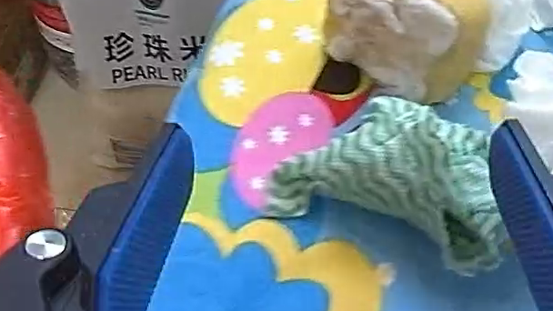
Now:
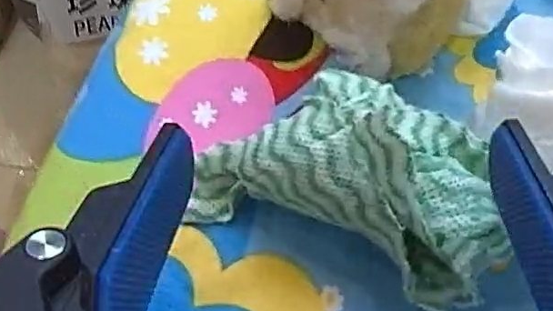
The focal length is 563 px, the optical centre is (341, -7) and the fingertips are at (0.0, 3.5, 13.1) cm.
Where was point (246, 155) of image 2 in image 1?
[319, 160]
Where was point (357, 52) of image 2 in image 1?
[399, 85]
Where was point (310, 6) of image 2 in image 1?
[360, 50]
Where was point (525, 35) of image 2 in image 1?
[529, 67]
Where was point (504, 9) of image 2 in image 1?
[513, 49]
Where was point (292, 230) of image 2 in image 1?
[353, 220]
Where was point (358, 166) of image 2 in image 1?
[408, 162]
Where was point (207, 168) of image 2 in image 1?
[287, 174]
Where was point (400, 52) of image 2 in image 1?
[433, 84]
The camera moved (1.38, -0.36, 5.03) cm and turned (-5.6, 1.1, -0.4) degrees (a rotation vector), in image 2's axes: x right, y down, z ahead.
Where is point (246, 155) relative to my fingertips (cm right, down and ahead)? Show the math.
Match in image 1: (319, 160)
Lens distortion: small
Corrected for the turn = (319, 160) rotated by (5.6, -1.1, 0.4) degrees = (308, 102)
Shift in x = 308 - 246 = 62 px
Pixels from centre = 308 - 341 = -33 px
Depth = (focal length · move right - pixels from centre · move ahead) / shift = (563 · 1.38 - (-33) · 5.03) / 62 = (776.94 - (-165.99)) / 62 = 942.93 / 62 = 15.2 cm
Right of the camera ≈ -2.7 cm
Down from the camera ≈ 4.5 cm
From the fingertips = (right, down, depth) - fingertips = (-2.7, 4.5, 15.2) - (0.0, 3.5, 13.1) = (-2.7, 1.0, 2.1) cm
Is that point where the fingertips would close? no
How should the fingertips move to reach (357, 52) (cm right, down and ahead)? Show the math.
Match in image 1: (399, 85)
Lens distortion: small
Corrected for the turn = (399, 85) rotated by (5.6, -1.1, 0.4) degrees = (387, 29)
Shift in x = 387 - 357 = 30 px
Pixels from centre = 387 - 341 = 46 px
Depth = (focal length · move right - pixels from centre · move ahead) / shift = (563 · 1.38 - 46 · 5.03) / 30 = (776.94 - 231.38) / 30 = 545.56 / 30 = 18.2 cm
Right of the camera = (x - centre x) · depth / focal length = (357 - 341) · 18.2 / 563 = 0.5 cm
Down from the camera = (y - centre y) · depth / focal length = (52 - (-7)) · 18.2 / 563 = 1.9 cm
From the fingertips = (right, down, depth) - fingertips = (0.5, 1.9, 18.2) - (0.0, 3.5, 13.1) = (0.5, -1.6, 5.1) cm
Is that point where the fingertips would close? no
